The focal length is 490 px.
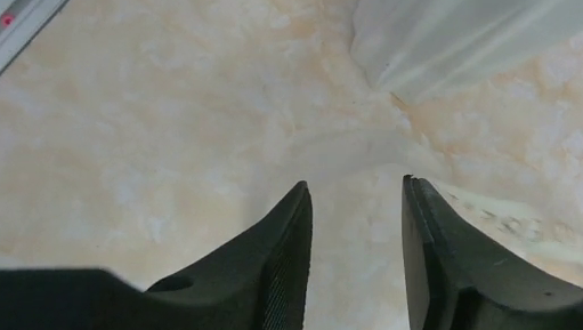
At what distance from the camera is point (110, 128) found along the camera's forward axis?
297 millimetres

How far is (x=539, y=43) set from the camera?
159 mm

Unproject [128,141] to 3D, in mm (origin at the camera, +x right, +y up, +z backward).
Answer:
(-92, 14, -297)

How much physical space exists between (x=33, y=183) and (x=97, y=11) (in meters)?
0.103

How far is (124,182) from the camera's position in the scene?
0.971 feet

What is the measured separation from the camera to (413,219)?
5.09 inches

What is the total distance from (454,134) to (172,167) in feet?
0.560

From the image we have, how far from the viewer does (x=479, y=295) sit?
64mm

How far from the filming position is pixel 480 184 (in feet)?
0.981

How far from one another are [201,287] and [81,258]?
243 millimetres

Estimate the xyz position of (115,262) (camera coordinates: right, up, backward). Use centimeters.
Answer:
(-9.6, -5.3, -29.4)

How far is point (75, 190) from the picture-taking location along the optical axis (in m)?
0.295

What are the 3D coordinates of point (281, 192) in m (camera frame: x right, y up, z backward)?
(-0.005, -0.016, -0.297)

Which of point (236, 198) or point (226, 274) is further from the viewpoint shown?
point (236, 198)

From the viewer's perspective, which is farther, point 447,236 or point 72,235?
point 72,235

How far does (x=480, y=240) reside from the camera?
0.094 metres

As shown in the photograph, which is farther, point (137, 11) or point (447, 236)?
point (137, 11)

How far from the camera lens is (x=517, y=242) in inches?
11.75

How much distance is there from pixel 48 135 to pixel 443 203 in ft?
0.814

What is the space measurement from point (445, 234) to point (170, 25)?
0.245 m

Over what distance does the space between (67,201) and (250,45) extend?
13.5 cm
